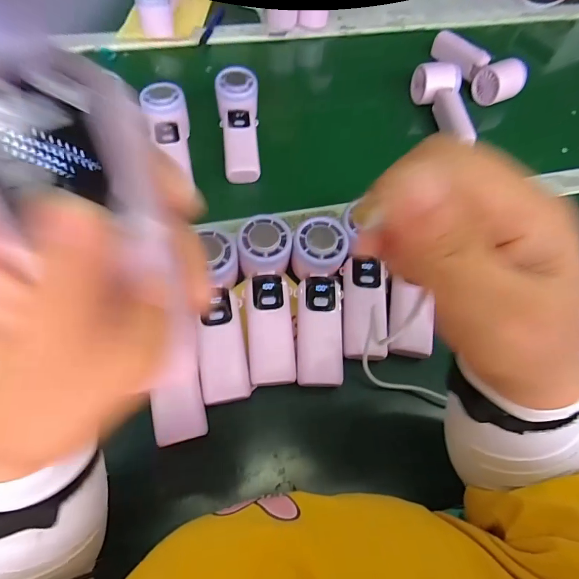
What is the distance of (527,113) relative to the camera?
1.280m

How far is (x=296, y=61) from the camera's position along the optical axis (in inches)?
28.88

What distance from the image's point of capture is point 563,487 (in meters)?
0.210

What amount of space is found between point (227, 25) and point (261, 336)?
607 mm

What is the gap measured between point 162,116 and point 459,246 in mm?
468

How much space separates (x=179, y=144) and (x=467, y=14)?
26.88 inches

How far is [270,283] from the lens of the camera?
1.206ft

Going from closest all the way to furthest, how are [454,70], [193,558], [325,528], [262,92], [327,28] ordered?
[193,558]
[325,528]
[454,70]
[327,28]
[262,92]

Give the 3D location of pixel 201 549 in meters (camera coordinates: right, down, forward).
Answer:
(-0.050, 0.148, 0.213)

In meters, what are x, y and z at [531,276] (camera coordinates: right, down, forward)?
(0.072, -0.004, 0.111)

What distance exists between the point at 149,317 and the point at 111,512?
0.814ft

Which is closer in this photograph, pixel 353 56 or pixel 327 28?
pixel 327 28

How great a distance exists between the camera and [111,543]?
0.269m

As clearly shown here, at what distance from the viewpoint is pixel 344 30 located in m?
0.691

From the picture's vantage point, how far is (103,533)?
265 mm

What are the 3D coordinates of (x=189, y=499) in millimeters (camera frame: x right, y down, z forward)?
(-88, 186, 332)

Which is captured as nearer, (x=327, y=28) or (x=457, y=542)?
(x=457, y=542)

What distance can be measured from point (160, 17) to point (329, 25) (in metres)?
0.299

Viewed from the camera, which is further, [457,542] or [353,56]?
[353,56]

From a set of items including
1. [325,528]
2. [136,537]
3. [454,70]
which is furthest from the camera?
[454,70]

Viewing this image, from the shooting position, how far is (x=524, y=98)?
1.278 meters

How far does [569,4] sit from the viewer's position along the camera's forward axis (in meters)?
0.871

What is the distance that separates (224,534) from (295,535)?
43mm
